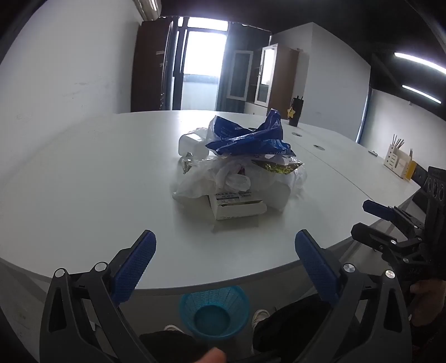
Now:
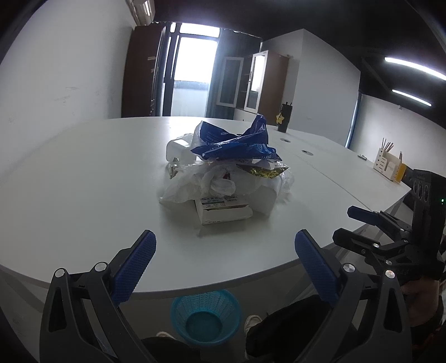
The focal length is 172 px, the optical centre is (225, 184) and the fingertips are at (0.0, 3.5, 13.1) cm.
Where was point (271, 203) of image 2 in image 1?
[285, 199]
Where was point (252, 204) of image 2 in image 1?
[266, 200]
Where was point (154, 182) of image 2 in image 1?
[166, 177]
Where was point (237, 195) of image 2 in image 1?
[252, 191]
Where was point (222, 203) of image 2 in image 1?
[237, 198]
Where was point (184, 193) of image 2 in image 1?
[198, 188]
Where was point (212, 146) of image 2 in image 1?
[227, 141]
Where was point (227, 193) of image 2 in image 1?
[242, 188]
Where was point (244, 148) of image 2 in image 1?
[259, 143]
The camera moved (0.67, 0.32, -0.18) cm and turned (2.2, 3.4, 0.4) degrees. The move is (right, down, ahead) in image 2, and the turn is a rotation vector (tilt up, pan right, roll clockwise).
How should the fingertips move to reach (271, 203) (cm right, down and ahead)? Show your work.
Match in image 1: (285, 199)
Lens distortion: small
Corrected for the turn = (285, 199) rotated by (-2.2, -3.4, -0.4) degrees = (274, 205)
Shift in x = 274 - 271 = 3 px, too small to triangulate
Depth by eye ≈ 30.0 cm
Right of the camera ≈ 8.4 cm
Down from the camera ≈ 3.5 cm
Offset = (right, down, depth) - fingertips = (8.4, 3.5, 30.0) - (0.0, 3.5, 13.1) = (8.4, 0.0, 16.9) cm
Would the fingertips close on that exact spot? no
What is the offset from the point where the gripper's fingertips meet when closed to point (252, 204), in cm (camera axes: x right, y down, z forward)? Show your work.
Match in image 1: (266, 200)
Lens distortion: small
Corrected for the turn = (266, 200) rotated by (-2.2, -3.4, -0.4) degrees = (256, 206)
Shift in x = 256 - 252 = 4 px, too small to triangulate
Depth by eye ≈ 30.9 cm
Right of the camera ≈ 5.0 cm
Down from the camera ≈ 3.7 cm
Offset = (right, down, depth) - fingertips = (5.0, 3.7, 30.9) - (0.0, 3.5, 13.1) = (5.0, 0.2, 17.8) cm
Would the fingertips close on that exact spot? no
